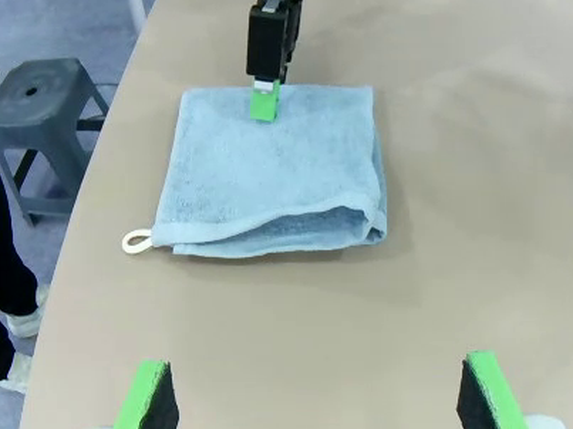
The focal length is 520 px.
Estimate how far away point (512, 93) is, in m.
0.50
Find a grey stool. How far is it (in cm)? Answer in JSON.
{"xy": [31, 115], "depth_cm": 115.7}
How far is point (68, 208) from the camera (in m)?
1.41
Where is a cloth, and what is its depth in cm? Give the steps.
Position in the image: (292, 183)
Opposite edges: (167, 175), (382, 167)
Span in pixels = √((382 - 167)² + (175 - 167)²) = 215 px
Real span ≈ 18.4 cm
Distance = focal length · real span / span in pixels = 520 · 18.4 / 215 = 44.5 cm
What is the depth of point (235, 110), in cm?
47.3
